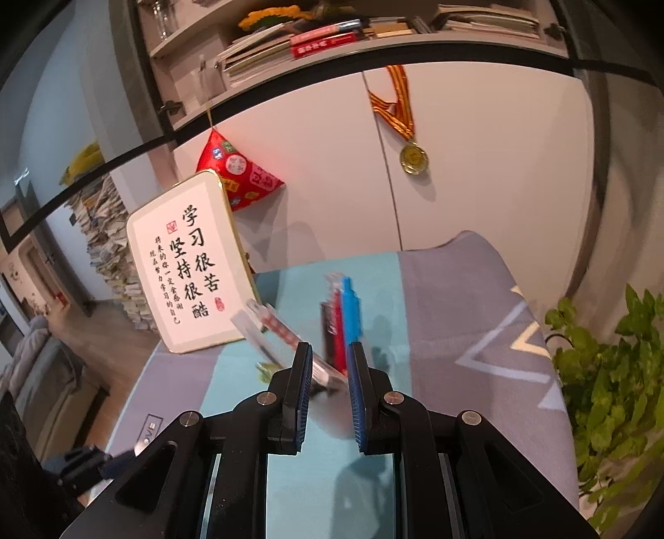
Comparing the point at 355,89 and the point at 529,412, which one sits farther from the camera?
the point at 355,89

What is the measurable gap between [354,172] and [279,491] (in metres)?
0.547

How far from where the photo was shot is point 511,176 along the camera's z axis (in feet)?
1.345

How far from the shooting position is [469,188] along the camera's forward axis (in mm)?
461

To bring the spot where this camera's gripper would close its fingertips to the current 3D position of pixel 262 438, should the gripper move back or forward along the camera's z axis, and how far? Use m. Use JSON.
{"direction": "back", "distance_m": 0.068}

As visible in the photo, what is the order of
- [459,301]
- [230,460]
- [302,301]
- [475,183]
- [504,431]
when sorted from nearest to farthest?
1. [230,460]
2. [504,431]
3. [459,301]
4. [302,301]
5. [475,183]

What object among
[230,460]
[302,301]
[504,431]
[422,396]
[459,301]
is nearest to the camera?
[230,460]

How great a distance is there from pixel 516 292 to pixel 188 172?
750 mm

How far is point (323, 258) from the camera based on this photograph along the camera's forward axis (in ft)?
2.197

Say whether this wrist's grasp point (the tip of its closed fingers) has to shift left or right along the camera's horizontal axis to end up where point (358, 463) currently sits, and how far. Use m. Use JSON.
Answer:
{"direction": "right", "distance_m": 0.024}

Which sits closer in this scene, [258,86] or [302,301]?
[302,301]

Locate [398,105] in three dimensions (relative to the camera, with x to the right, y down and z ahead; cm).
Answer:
(12.9, -33.4, 38.2)

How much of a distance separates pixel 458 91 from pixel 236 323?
0.526 meters

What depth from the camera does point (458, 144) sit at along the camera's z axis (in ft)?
1.338

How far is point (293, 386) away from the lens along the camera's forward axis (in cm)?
8.7

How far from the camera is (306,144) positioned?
47.9cm

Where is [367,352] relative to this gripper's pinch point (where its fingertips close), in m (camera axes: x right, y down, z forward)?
(0.041, 0.042, 0.147)

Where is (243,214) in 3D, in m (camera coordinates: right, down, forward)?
(-0.224, -0.178, 0.618)

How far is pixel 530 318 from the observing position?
0.229 m

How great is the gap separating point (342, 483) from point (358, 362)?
0.157 m

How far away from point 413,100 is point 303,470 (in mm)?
581

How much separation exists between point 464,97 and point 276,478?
638 mm

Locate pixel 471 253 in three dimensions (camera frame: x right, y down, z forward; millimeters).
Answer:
(223, -46, 356)

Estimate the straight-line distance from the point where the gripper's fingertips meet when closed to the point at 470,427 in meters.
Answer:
0.081

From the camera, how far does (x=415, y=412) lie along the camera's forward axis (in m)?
0.071

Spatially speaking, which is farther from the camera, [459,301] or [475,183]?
[475,183]

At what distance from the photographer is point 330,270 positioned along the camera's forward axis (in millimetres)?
421
